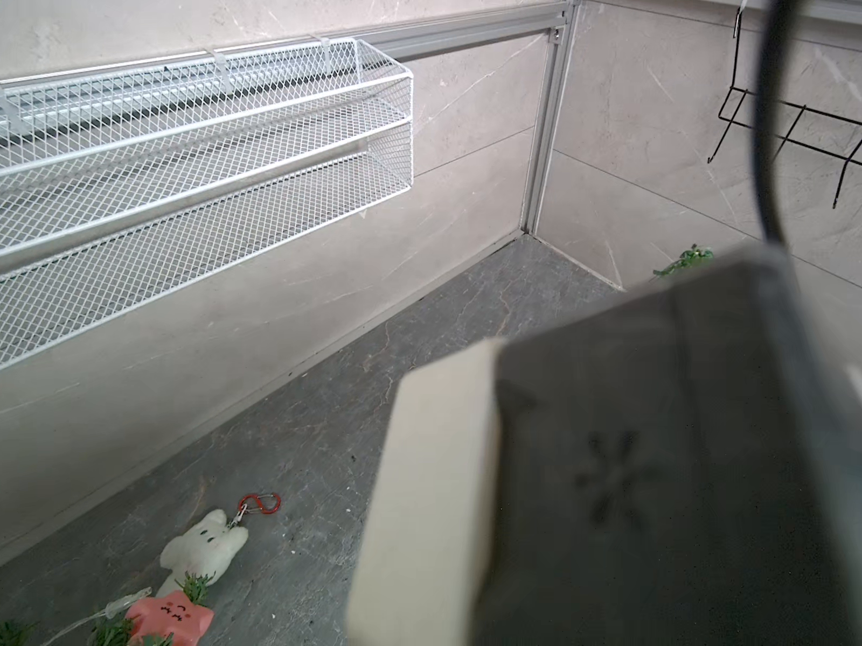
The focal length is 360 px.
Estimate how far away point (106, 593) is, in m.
0.411
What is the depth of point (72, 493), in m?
0.479
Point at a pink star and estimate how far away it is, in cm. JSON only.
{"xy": [164, 615], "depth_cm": 27.7}
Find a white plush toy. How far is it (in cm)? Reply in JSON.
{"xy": [200, 553], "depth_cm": 40.7}
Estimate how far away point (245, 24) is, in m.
0.364
